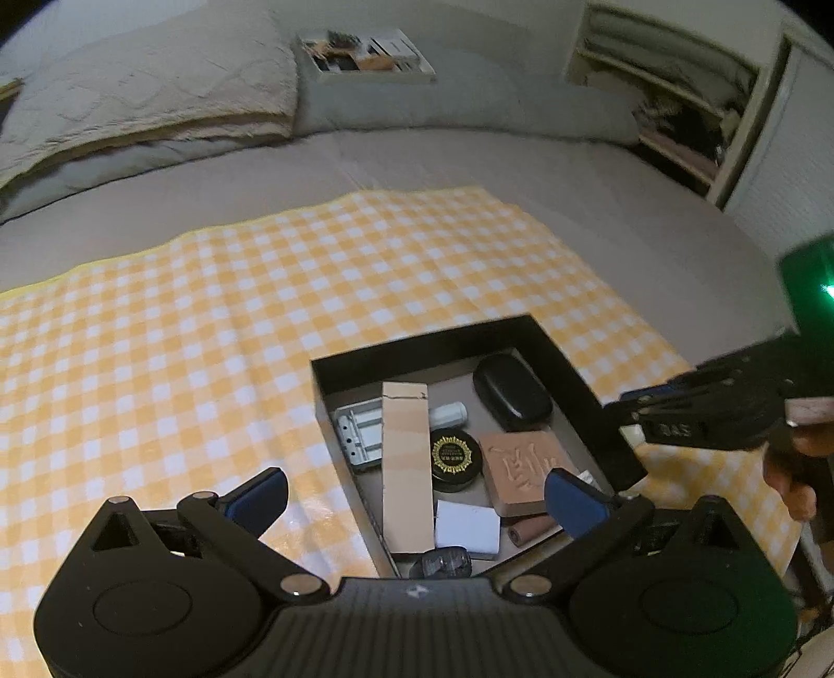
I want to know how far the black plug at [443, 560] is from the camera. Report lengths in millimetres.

approximately 209 millimetres

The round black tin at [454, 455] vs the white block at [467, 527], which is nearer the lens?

the white block

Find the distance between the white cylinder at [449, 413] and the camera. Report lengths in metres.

approximately 0.311 metres

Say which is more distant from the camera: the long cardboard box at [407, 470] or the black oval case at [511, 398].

the black oval case

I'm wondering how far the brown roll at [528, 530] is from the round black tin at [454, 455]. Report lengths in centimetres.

approximately 8.0 centimetres

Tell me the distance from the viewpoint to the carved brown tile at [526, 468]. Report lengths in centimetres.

approximately 27.9 centimetres

